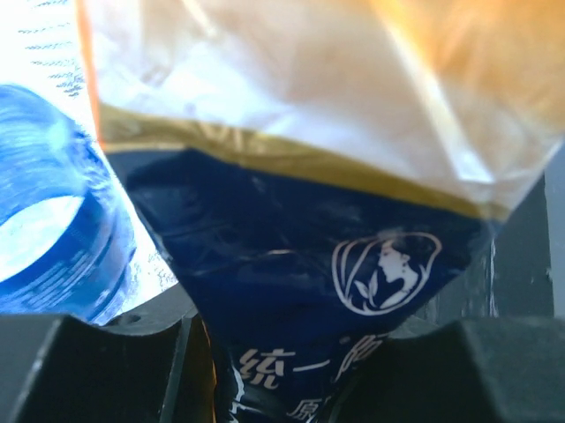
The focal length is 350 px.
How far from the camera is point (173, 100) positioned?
0.042 meters

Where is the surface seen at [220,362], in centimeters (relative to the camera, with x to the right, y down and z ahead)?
(-1.2, 3.1, 7.2)

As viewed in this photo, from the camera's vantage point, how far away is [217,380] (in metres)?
0.080

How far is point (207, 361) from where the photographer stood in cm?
8.1

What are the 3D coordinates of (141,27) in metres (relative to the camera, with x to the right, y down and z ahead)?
(-0.016, -0.022, 0.040)

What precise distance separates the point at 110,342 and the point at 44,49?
343mm

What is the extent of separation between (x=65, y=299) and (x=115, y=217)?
26 mm

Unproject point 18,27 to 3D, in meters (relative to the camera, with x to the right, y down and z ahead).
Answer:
(-0.222, -0.161, 0.295)

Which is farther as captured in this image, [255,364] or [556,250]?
[556,250]

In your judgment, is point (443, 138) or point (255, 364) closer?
point (443, 138)

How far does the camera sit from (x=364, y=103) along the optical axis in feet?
0.136

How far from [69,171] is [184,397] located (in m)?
0.059

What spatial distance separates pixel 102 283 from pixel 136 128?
80 millimetres

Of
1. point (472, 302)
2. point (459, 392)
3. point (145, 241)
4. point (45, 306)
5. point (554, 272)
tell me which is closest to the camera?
point (459, 392)

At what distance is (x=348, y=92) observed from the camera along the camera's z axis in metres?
0.041

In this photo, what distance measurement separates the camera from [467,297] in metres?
0.273

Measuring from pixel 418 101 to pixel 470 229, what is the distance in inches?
0.79

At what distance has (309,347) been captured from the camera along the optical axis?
62 millimetres

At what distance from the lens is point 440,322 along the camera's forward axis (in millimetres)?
262

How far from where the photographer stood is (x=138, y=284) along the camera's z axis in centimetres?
23.3

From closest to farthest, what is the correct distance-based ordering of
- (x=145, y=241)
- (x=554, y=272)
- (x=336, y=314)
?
(x=336, y=314) → (x=145, y=241) → (x=554, y=272)
